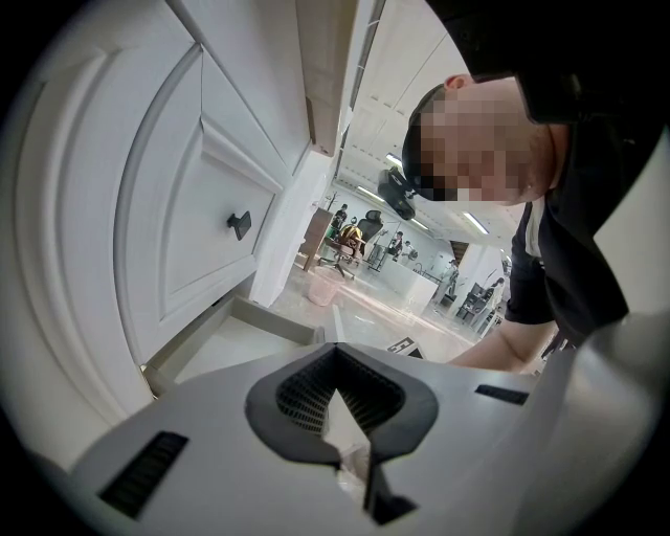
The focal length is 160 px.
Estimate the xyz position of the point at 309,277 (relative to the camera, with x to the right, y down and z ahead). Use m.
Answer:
(-0.315, 0.119, 1.789)

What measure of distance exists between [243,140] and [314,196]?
761 millimetres

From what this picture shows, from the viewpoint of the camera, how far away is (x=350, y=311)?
1.487 meters

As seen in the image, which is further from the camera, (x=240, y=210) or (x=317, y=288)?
(x=317, y=288)

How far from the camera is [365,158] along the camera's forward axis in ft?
13.264

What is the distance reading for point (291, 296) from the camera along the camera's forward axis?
121.2cm

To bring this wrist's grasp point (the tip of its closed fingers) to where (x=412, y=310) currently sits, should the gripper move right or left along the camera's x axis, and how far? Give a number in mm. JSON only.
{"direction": "right", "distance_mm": 1372}

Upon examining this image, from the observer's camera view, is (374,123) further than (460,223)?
No

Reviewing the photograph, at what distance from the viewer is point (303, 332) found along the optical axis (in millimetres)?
349

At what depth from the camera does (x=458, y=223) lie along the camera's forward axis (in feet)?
15.995

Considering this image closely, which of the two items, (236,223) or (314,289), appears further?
(314,289)

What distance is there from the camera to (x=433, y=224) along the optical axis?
525.5 cm

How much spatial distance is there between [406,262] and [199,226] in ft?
18.495

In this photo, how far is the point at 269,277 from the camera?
846 mm

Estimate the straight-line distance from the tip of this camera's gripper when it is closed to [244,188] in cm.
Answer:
19.2

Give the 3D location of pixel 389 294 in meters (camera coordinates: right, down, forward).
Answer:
(1.025, 0.525, 2.939)

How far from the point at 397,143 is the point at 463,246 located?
15.889ft

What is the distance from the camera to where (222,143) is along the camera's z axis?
0.082m

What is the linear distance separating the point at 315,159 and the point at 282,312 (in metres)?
0.924

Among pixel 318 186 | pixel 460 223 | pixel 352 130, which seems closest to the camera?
pixel 318 186

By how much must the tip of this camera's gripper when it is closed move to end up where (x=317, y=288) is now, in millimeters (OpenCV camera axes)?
(-161, 114, 1144)

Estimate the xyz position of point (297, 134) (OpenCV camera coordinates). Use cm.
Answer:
(-6.3, -21.5, 20.6)

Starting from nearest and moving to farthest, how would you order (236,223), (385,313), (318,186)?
(236,223) → (318,186) → (385,313)

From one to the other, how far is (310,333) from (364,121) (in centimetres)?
396.9

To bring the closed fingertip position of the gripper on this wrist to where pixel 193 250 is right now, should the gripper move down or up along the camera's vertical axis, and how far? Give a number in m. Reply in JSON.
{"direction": "up", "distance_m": 0.069}

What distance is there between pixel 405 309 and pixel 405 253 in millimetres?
2942

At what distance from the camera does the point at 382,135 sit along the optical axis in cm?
280.3
